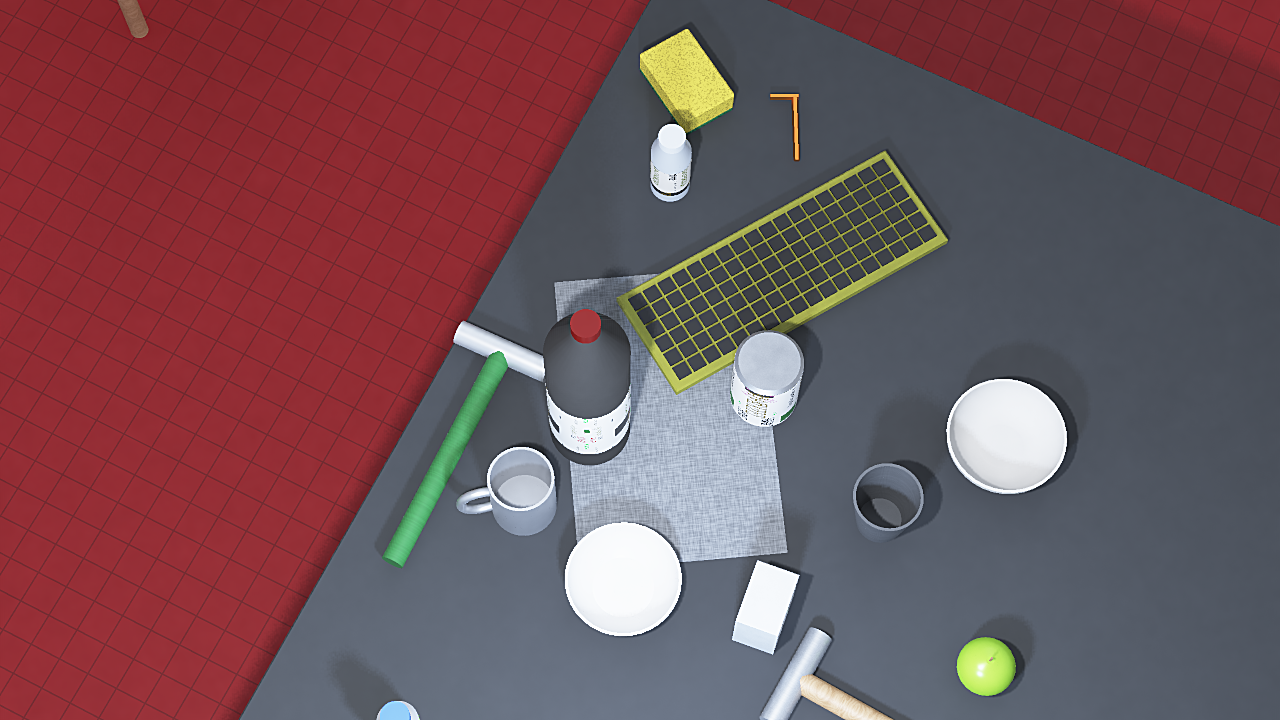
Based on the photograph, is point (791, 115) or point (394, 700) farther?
point (791, 115)

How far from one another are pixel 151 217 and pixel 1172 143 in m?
1.583

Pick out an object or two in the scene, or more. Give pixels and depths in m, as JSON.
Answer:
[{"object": "cup", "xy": [886, 501], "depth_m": 2.425}, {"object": "mug", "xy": [517, 492], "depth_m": 2.426}]

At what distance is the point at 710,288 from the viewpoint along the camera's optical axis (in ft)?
8.204

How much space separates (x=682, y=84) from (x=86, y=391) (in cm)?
121.5

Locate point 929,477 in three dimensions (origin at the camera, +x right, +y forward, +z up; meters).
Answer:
(0.315, 2.440, -0.128)

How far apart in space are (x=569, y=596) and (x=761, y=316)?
38.9 cm

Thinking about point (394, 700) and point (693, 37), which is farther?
point (693, 37)

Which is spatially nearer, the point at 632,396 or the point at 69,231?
the point at 632,396

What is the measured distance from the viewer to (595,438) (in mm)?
2356

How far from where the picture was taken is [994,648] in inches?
91.28

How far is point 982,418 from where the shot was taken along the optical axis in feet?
8.065

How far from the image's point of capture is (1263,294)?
2518mm

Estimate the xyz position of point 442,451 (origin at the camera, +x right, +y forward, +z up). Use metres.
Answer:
(-0.214, 2.421, -0.099)

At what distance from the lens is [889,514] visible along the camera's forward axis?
2.420 meters

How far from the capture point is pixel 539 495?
242.5 centimetres

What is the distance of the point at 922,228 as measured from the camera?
99.40 inches

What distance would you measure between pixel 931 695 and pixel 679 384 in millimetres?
432
